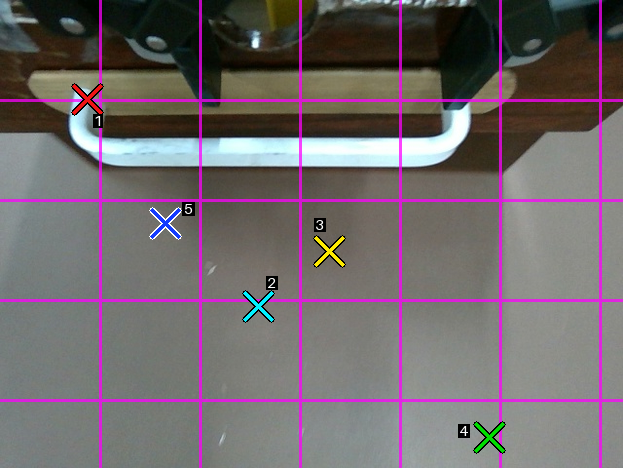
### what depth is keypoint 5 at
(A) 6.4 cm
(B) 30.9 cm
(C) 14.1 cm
B

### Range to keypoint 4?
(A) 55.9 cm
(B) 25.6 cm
B

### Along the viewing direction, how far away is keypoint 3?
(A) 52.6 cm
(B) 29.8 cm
B

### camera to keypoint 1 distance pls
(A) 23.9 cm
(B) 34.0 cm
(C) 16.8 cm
C

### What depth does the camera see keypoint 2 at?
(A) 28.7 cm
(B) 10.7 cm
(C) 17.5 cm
A

